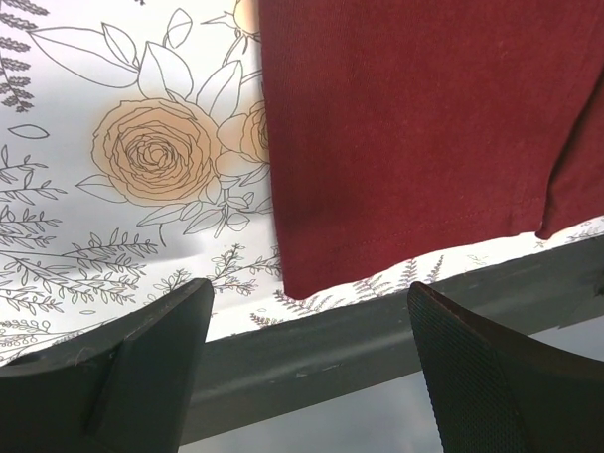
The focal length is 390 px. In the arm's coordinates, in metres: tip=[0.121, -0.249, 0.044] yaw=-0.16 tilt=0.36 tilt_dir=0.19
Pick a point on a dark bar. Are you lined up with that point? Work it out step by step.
Dark bar: pixel (348, 338)
Where the gripper would land: (287, 246)
Gap right in the image ≈ 0.040 m
Gap up in the image ≈ -0.102 m
Image right, in the arm's axes = (cos(yaw), sin(yaw)) = (cos(-0.16), sin(-0.16)) = (0.987, -0.159)
Image up, in the arm's axes = (-sin(yaw), cos(yaw)) = (0.159, 0.987)
Move = gap right * image right + gap up * image up = 0.040 * (0.987, -0.159) + (-0.102) * (0.159, 0.987) = (0.023, -0.107) m
New position = tip + move = (0.121, -0.249) + (0.023, -0.107) = (0.144, -0.356) m
Distance to move = sqrt(0.023^2 + (-0.107)^2) = 0.109 m
Lined up (within 0.02 m)? 0.109 >= 0.02, so no
